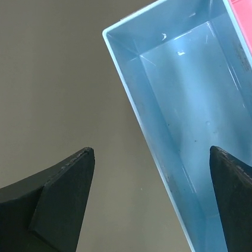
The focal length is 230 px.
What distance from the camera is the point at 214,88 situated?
0.619 feet

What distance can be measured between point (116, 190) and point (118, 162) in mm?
37

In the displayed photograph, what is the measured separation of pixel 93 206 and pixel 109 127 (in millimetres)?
107

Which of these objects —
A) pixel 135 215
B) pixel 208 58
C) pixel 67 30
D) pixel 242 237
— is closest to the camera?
pixel 242 237

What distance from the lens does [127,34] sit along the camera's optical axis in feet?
0.52

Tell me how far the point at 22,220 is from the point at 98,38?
28.9cm

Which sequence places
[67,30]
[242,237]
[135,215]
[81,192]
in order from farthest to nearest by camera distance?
[67,30]
[135,215]
[81,192]
[242,237]

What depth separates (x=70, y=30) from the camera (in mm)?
331

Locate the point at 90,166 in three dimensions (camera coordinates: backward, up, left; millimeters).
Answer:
(-143, -24, 21)

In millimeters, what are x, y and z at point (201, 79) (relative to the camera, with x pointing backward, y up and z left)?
(-192, 39, -64)

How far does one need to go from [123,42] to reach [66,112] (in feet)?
0.61

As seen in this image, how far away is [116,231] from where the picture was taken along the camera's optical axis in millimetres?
308

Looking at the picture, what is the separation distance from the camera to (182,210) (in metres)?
0.15

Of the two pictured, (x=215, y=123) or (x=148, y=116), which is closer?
(x=148, y=116)

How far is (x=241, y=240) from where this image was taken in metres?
0.09

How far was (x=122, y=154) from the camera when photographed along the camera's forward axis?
12.12 inches

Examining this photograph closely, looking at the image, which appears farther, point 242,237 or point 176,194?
point 176,194

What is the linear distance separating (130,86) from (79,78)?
19.0cm

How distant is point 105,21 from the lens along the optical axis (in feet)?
1.04

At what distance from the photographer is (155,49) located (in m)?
0.20

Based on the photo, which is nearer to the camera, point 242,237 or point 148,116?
point 242,237

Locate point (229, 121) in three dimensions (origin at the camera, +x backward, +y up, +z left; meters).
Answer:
(-0.187, 0.004, -0.087)
